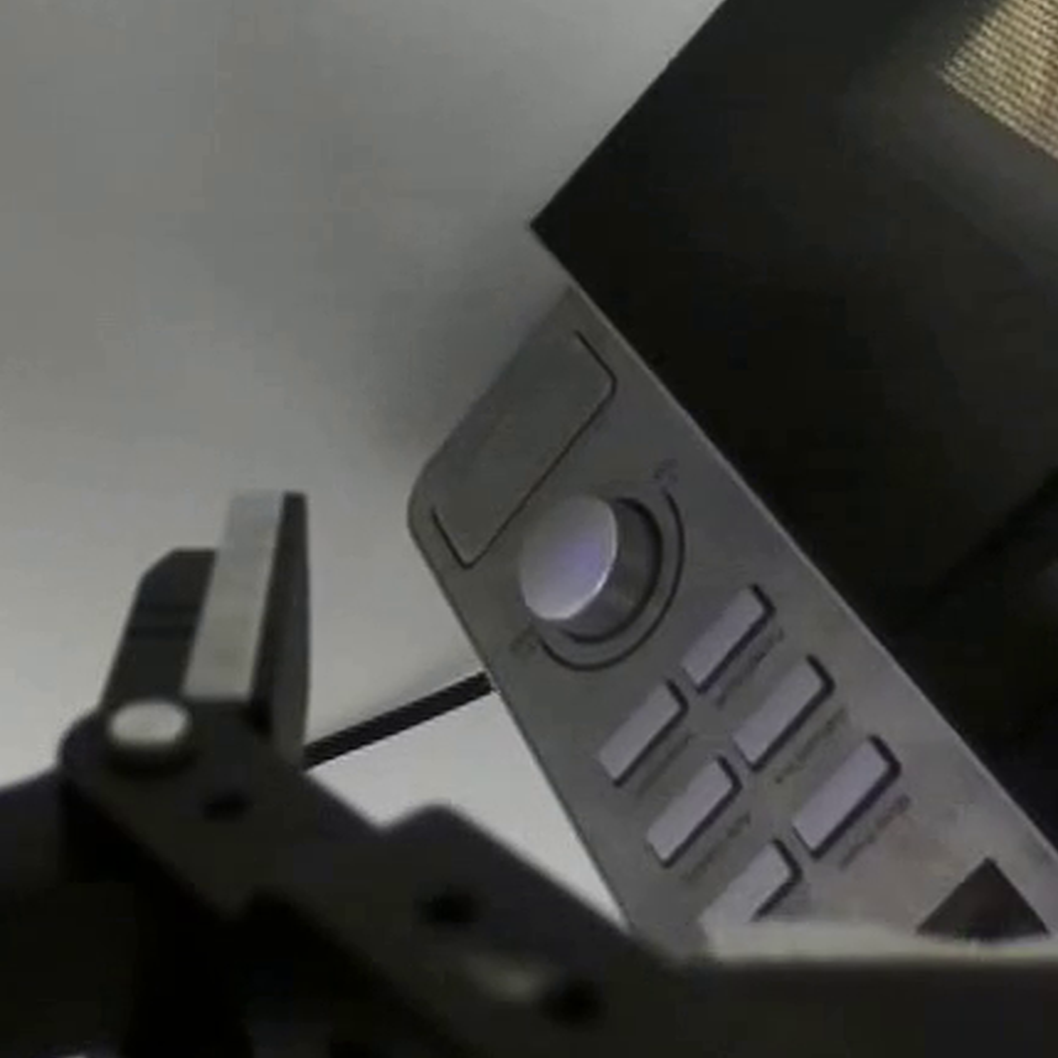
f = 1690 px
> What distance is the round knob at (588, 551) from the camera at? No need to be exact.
36 centimeters
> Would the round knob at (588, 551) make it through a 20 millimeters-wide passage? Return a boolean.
False
